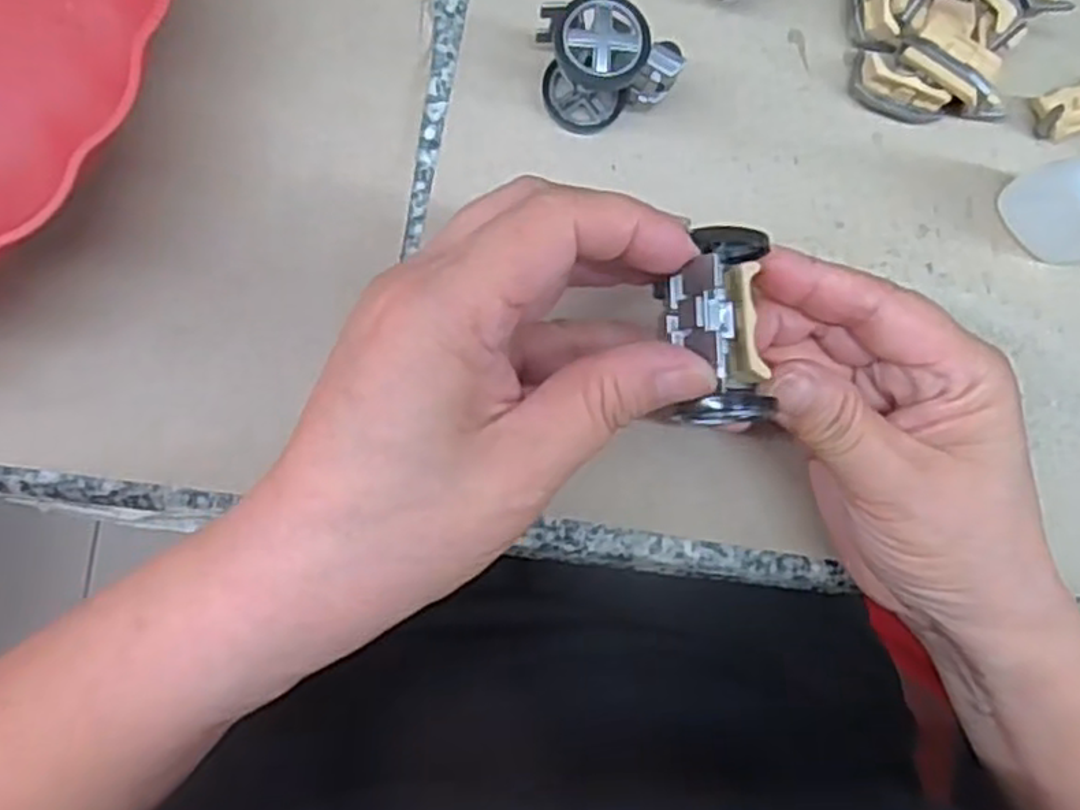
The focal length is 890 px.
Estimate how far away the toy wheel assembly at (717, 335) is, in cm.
22.5
